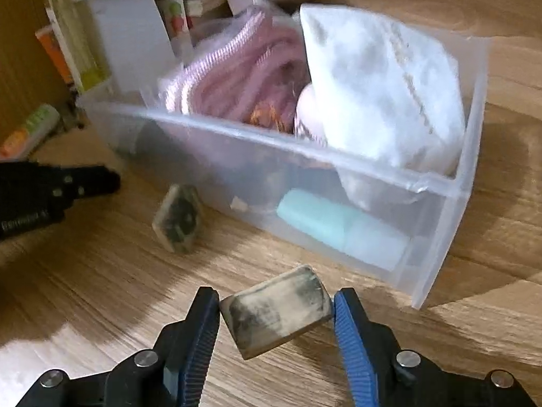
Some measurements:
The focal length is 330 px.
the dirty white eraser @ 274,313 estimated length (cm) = 3.9
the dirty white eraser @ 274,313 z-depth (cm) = 11.6
